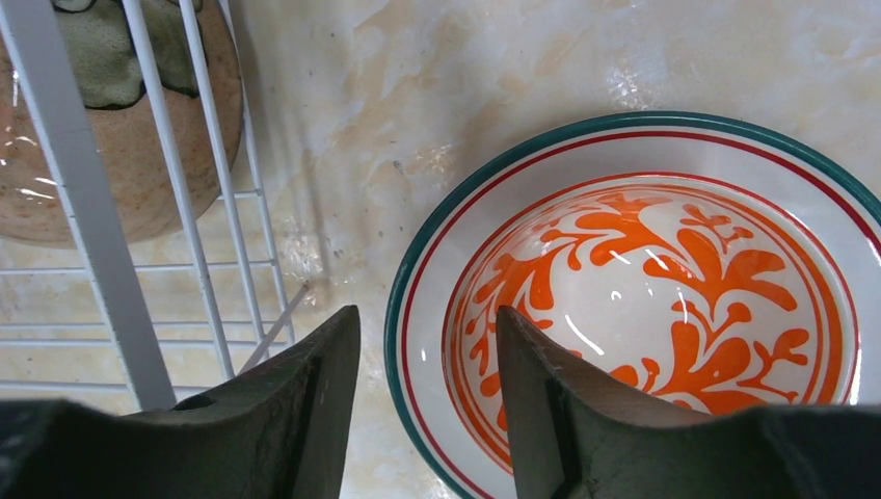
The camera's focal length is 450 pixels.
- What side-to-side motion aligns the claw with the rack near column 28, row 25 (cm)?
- left 7.3 centimetres
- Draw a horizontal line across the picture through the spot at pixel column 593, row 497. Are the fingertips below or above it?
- above
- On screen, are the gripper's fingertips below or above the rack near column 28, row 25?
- below
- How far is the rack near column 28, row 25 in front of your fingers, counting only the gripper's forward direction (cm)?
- around 0.5 centimetres
